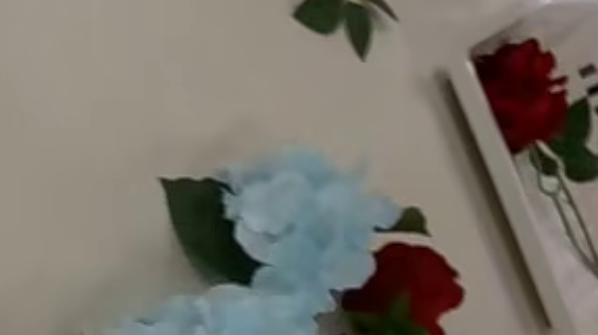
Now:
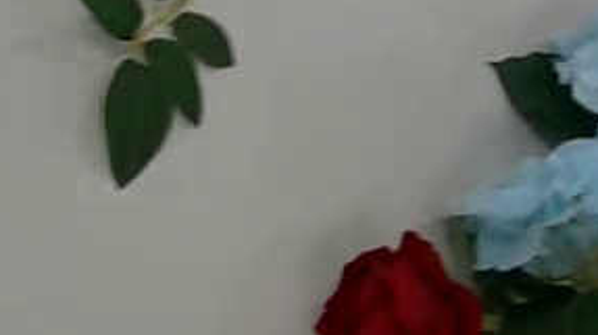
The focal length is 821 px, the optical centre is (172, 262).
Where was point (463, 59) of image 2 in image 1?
[133, 169]
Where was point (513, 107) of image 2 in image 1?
[175, 233]
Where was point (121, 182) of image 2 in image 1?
out of view
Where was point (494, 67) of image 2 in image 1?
[165, 185]
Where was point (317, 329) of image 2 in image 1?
out of view
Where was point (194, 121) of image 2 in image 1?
out of view
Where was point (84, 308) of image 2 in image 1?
out of view
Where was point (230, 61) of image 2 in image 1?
out of view
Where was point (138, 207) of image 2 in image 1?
out of view
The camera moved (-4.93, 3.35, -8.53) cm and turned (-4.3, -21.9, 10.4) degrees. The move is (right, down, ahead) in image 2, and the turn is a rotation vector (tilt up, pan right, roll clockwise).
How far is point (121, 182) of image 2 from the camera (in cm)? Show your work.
Match in image 1: out of view, so can't triangulate
Depth by eye ~ 45.5 cm
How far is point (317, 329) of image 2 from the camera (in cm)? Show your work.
Match in image 1: out of view, so can't triangulate
Depth by eye ~ 46.2 cm
